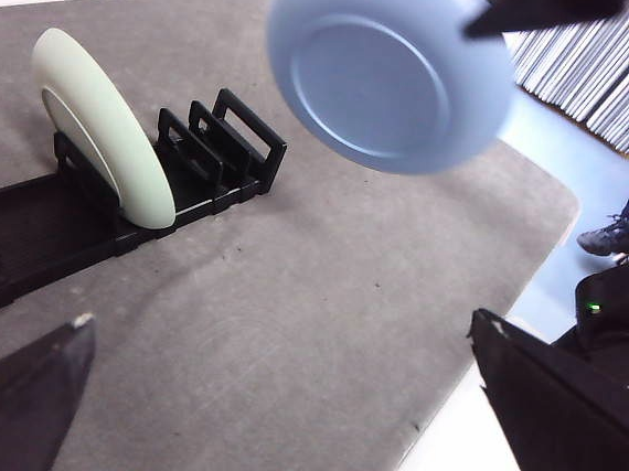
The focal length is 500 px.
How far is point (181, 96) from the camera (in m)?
0.728
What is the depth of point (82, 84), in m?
0.375
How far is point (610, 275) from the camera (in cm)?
49.8
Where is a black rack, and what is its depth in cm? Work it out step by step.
Location: (22, 236)
Endpoints: (56, 133), (110, 256)
Apparent size = sqrt((110 - 56)**2 + (256 - 133)**2) = 134 px
True size ~ 13.0 cm
Depth = focal length * true size / apparent size = 500 * 13.0 / 134 = 48.5 cm
